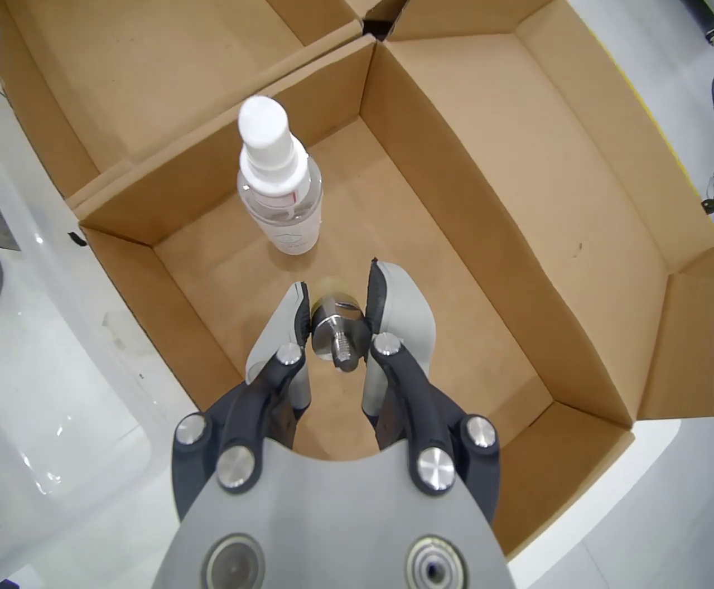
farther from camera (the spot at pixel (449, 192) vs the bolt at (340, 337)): the spot at pixel (449, 192)
